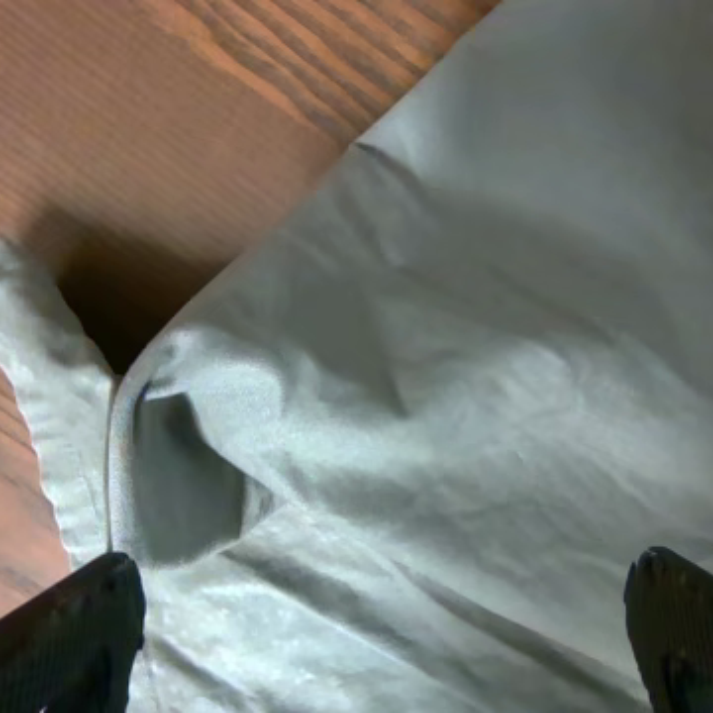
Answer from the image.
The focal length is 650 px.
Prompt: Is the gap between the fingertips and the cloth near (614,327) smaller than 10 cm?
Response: No.

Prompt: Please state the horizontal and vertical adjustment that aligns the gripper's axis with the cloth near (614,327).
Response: Right by 8.7 cm / down by 2.4 cm.

